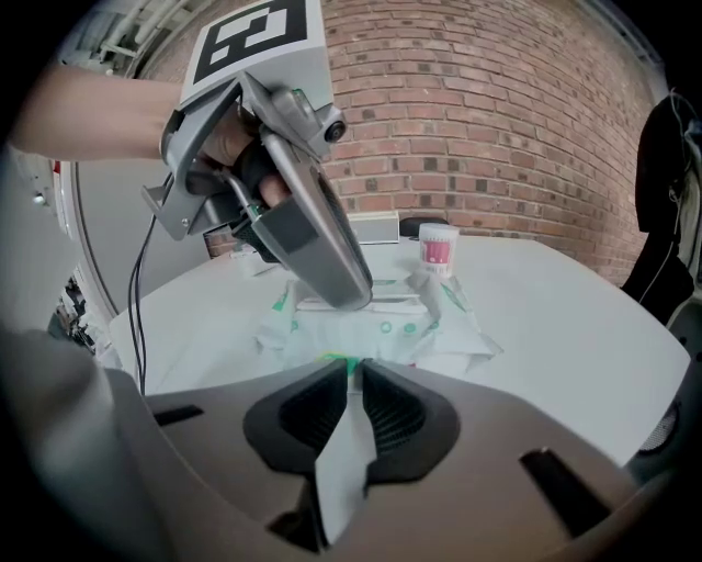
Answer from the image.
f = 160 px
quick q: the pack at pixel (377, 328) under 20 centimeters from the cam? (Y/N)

Y

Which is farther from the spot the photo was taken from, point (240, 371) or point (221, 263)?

point (221, 263)

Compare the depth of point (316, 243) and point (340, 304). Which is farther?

point (340, 304)

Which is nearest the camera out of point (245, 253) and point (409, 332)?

point (409, 332)

